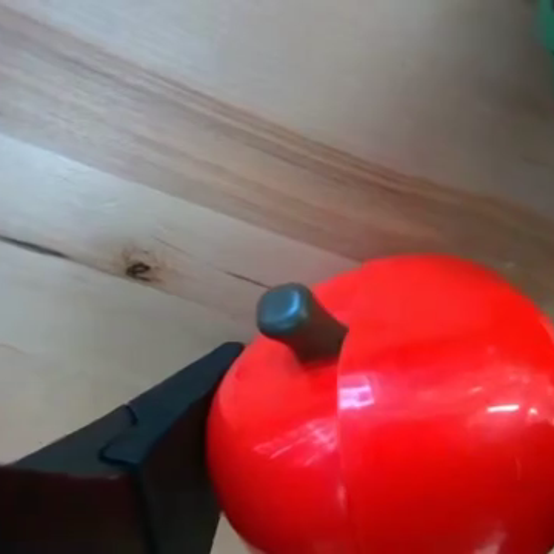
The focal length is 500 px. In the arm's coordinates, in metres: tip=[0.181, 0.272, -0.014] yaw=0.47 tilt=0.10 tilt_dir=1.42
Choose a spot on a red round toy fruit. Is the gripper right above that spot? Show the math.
Red round toy fruit: at (400, 408)
Where the gripper would land: (387, 368)
Gap right in the image: about -0.005 m, after correcting for the viewing angle (in raw pixels, the point is right of the landing spot)
Gap up in the image: about 0.015 m, after correcting for the viewing angle (in raw pixels, the point is below the landing spot)
Image right, in the arm's axes = (cos(yaw), sin(yaw)) = (cos(0.47), sin(0.47)) = (0.892, 0.453)
Image up, in the arm's axes = (-sin(yaw), cos(yaw)) = (-0.453, 0.892)
Move = gap right * image right + gap up * image up = -0.005 * (0.892, 0.453) + 0.015 * (-0.453, 0.892) = (-0.011, 0.011) m
Goal = tip + move = (0.181, 0.272) + (-0.011, 0.011) = (0.170, 0.283) m
Length of the move = sqrt((-0.011)^2 + 0.011^2) = 0.016 m
Lined up (within 0.02 m)? 0.016 < 0.02, so yes
